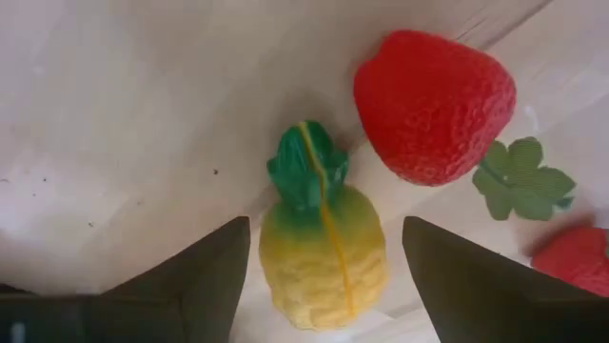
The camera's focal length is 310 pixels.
**Question:** Which way must you shift to be aligned with the red strawberry located at x=434, y=91: left or right?
A: right
B: left
**Answer:** A

**Question:** Range to the toy pineapple located at x=322, y=239?
A: 6.0 centimetres
B: 10.2 centimetres
**Answer:** B

**Question:** If I wanted my jaws lined up with the toy pineapple located at x=322, y=239, how far would I slide sideways? Measure in centimeters.
**Answer:** Left by 0.4 centimetres.

**Question:** Gripper-frame vertical error to the red strawberry located at x=434, y=91?
A: up by 4.8 centimetres
B: down by 4.8 centimetres
**Answer:** A

